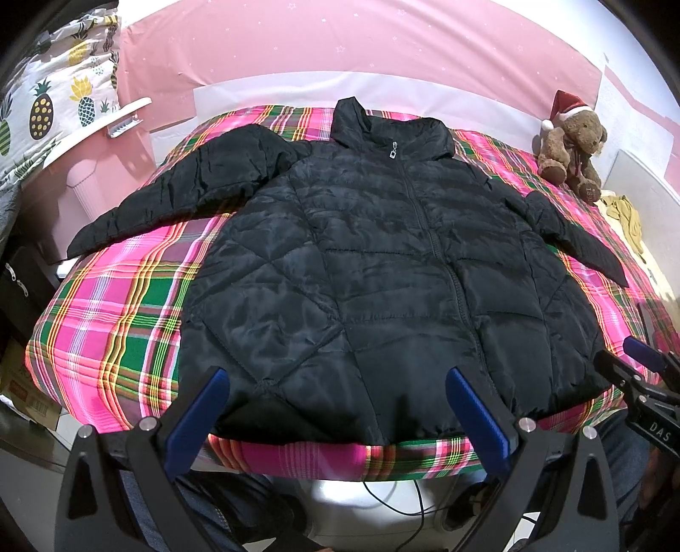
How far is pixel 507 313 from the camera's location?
0.22 metres

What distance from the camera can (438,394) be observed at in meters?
0.16

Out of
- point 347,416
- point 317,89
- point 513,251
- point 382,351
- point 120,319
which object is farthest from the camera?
point 317,89

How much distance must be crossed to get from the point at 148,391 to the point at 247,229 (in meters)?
0.19

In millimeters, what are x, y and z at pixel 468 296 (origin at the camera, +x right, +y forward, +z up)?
(128, 230, -4)

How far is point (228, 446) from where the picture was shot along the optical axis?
168 mm

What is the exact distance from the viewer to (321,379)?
0.590 ft

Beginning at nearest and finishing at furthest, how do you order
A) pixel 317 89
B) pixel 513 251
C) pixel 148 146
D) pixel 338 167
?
pixel 513 251 < pixel 338 167 < pixel 148 146 < pixel 317 89

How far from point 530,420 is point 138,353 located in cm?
29.3

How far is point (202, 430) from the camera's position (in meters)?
0.08

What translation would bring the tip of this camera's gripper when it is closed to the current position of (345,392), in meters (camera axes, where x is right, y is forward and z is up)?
(0.007, 0.044, -0.036)

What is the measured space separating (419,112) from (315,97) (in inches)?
15.02

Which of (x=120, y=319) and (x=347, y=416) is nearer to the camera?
(x=347, y=416)

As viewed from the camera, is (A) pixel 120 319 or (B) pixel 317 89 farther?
(B) pixel 317 89

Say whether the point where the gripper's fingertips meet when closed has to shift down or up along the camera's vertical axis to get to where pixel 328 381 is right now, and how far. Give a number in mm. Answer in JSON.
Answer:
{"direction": "down", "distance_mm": 29}

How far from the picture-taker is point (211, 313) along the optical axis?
0.636 feet

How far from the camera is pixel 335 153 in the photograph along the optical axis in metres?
0.43

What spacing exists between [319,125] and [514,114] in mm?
804

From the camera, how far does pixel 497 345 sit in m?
0.19

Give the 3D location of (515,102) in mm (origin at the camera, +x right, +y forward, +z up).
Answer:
(708, 635, 749)

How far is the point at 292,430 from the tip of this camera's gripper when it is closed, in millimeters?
68

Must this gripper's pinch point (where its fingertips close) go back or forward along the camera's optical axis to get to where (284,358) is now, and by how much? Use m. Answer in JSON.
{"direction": "forward", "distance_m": 0.054}

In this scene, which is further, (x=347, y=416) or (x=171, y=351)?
(x=171, y=351)

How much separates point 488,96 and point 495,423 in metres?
1.11

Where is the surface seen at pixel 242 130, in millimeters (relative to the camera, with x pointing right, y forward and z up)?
(-159, 364, 276)

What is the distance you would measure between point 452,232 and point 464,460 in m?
0.26

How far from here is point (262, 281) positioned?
22.5 cm
